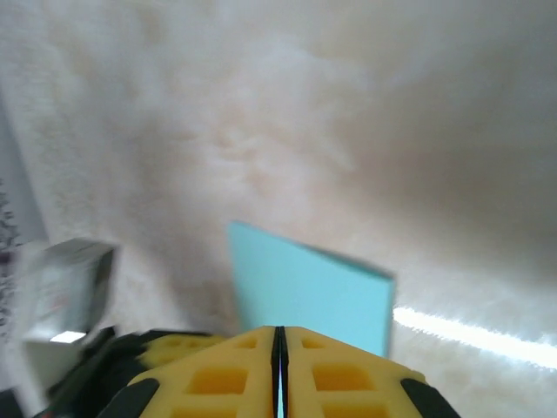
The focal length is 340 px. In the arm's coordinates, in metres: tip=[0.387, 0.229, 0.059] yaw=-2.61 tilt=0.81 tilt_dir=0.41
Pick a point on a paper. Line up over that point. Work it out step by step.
Paper: pixel (305, 292)
Spot straight below the gripper: (377, 275)
Gap right in the image: about -0.033 m
Gap up in the image: about -0.023 m
Image right, in the arm's axes = (cos(yaw), sin(yaw)) = (cos(-2.61), sin(-2.61)) = (-0.862, -0.507)
Image up, in the arm's axes = (-sin(yaw), cos(yaw)) = (0.507, -0.862)
Move = gap right * image right + gap up * image up = -0.033 * (-0.862, -0.507) + (-0.023) * (0.507, -0.862) = (0.017, 0.037) m
Goal = tip + move = (0.387, 0.229) + (0.017, 0.037) = (0.404, 0.266) m
Length of the move = sqrt(0.017^2 + 0.037^2) = 0.041 m
Lined up to begin with (within 0.02 m)? 0.041 >= 0.02, so no
